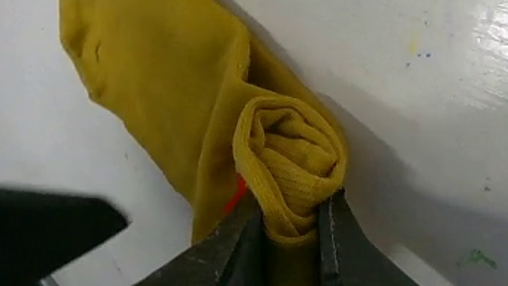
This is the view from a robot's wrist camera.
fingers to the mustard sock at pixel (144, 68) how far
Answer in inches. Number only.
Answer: 2.9
